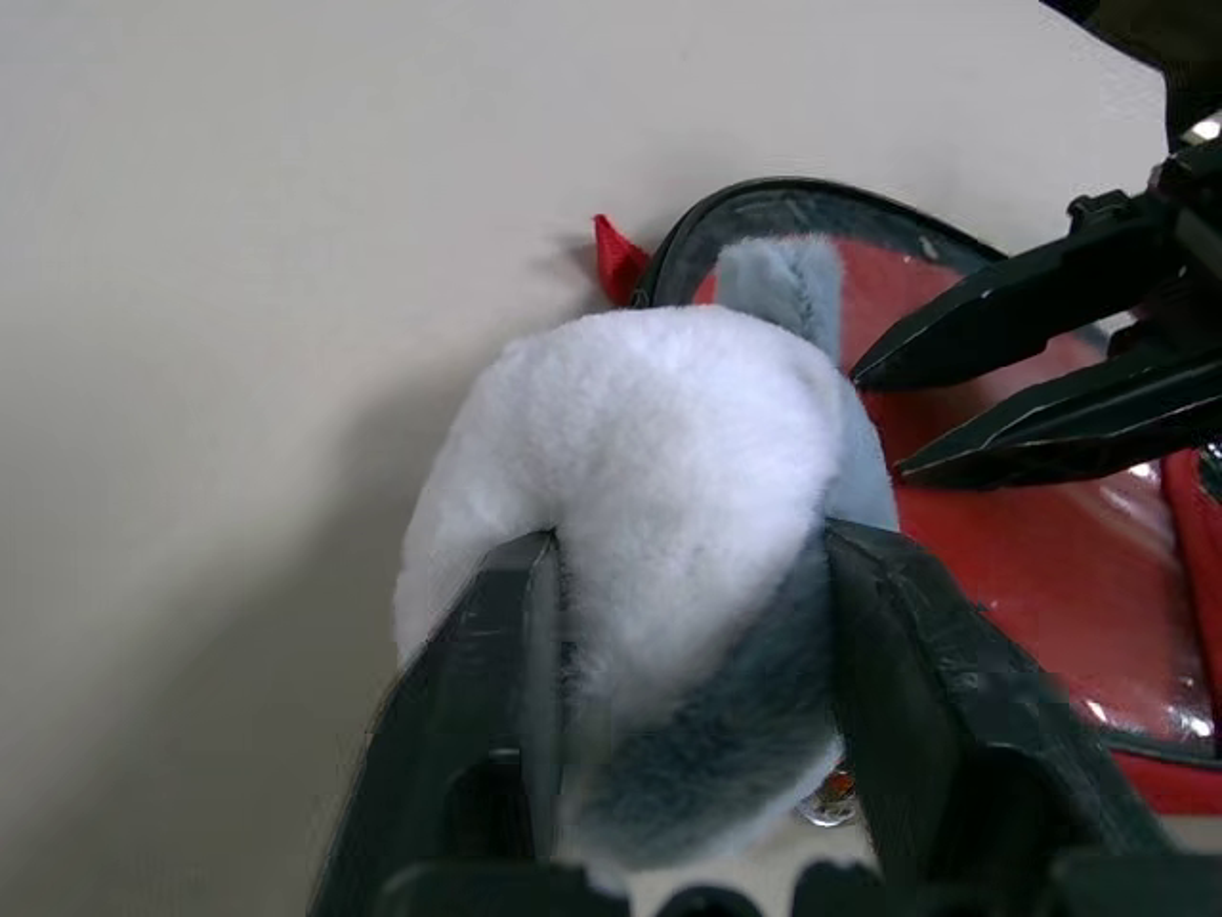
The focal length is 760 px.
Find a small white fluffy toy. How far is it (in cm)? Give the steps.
Position in the image: (684, 440)
Opposite edges: (587, 317), (709, 852)
Apparent size = √((709 − 587)² + (852 − 317)²) = 549 px
Real size ≈ 6.8 cm
Distance = focal length × real size ÷ apparent size = 760 × 6.8 ÷ 549 = 9.4 cm
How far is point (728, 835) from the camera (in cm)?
8.9
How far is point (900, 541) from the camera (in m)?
0.083
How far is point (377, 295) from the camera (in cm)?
16.1
